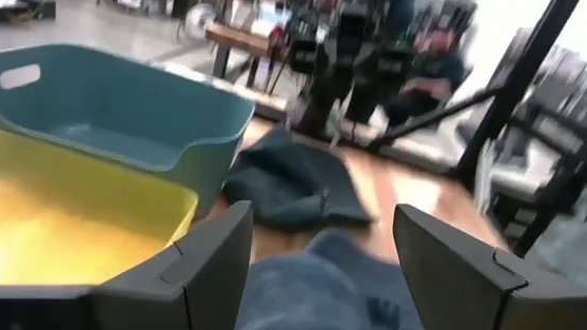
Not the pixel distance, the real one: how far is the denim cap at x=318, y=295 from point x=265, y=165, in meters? About 0.289m apart.
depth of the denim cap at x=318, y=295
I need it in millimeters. It's roughly 298mm from the lens.
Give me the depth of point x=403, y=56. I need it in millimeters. It's about 545mm away.
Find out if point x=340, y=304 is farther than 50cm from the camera Nope
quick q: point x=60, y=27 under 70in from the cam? Nope
